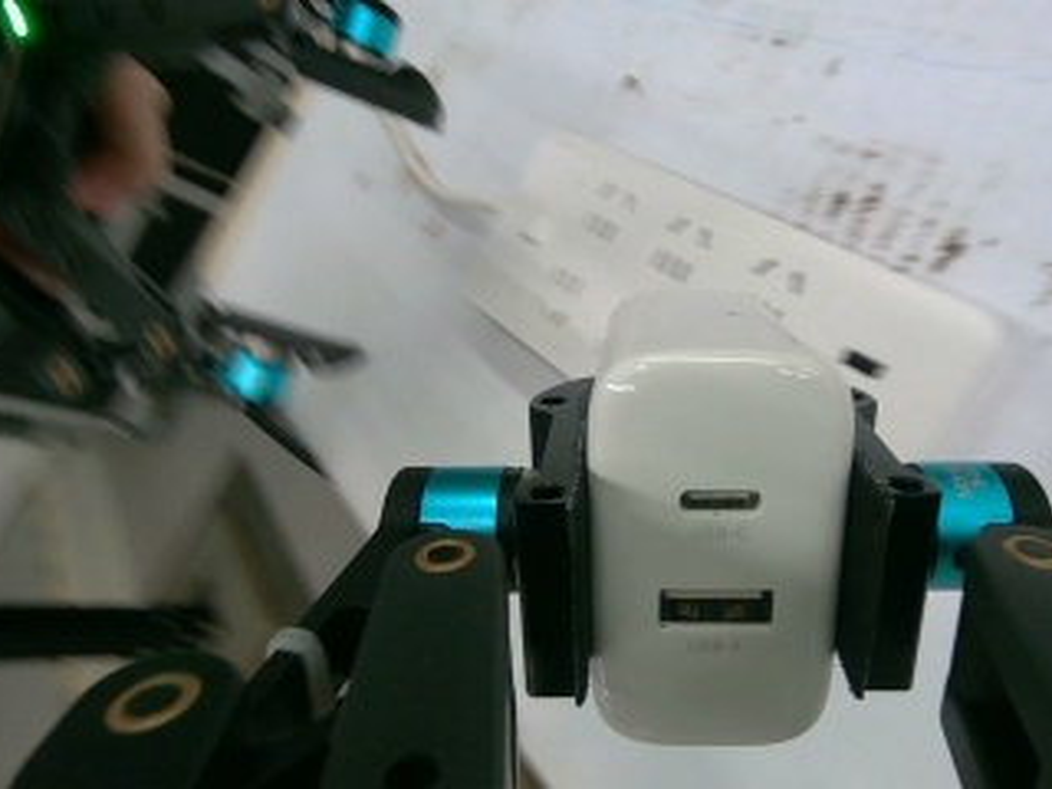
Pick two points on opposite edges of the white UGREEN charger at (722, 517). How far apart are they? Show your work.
Actual size ≈ 2.9 cm
Edge pixels: (593, 517), (843, 517)
Size in the image = 843 − 593 = 250 px
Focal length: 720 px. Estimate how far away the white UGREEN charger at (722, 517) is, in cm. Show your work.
Depth = focal length × actual size / size in the image = 720 × 2.9 / 250 = 8.4 cm
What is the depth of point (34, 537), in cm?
239.0
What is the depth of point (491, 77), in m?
0.406
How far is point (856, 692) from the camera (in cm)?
8.5
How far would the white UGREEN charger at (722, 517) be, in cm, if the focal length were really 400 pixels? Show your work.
Depth = focal length × actual size / size in the image = 400 × 2.9 / 250 = 4.6 cm
